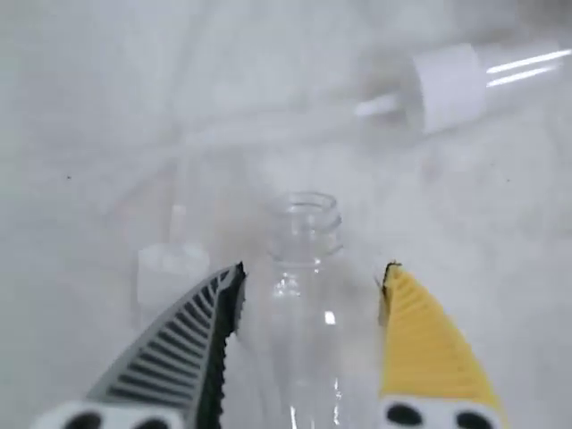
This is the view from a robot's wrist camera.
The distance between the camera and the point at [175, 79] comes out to 0.141 m.
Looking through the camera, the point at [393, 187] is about 0.140 m away.
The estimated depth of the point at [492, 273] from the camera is 0.141 m.
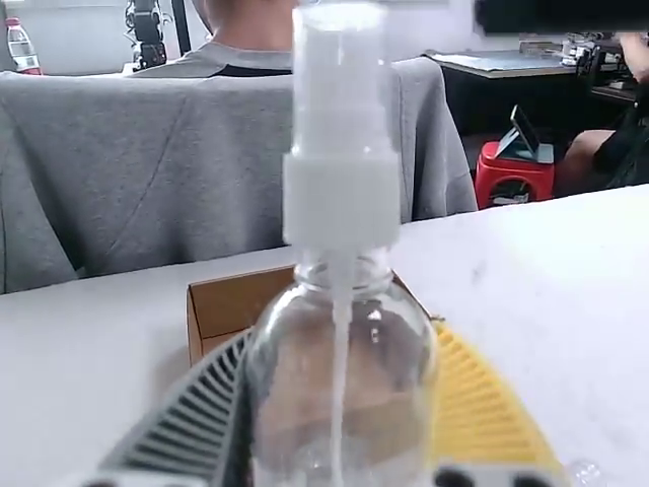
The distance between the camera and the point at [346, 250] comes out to 0.091 m.
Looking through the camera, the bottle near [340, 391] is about 0.097 m away.
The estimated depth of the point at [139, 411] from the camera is 0.369 m.
